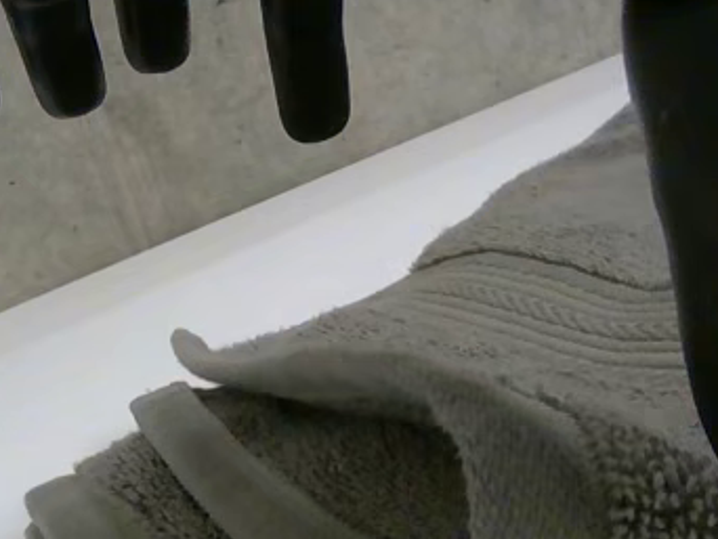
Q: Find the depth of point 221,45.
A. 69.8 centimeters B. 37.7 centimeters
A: A
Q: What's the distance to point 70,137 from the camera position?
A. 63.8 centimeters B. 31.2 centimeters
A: A
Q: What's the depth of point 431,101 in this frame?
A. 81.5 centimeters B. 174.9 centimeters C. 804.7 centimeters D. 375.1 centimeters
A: A
